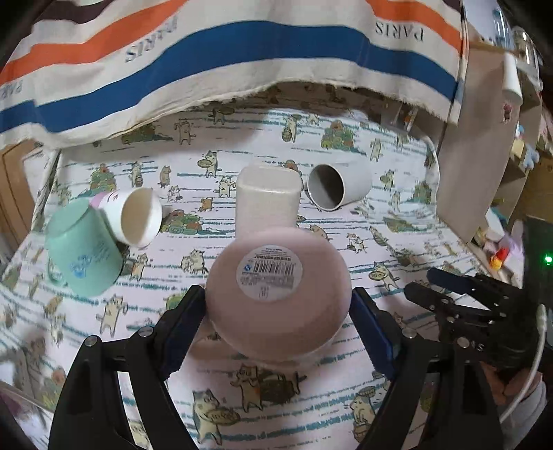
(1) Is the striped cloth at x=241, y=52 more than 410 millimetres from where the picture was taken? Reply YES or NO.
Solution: NO
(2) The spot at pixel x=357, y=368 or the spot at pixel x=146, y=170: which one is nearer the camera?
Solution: the spot at pixel x=357, y=368
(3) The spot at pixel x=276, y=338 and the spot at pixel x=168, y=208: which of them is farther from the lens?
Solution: the spot at pixel x=168, y=208
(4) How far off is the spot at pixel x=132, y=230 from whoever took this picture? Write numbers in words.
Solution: two hundred forty-eight millimetres
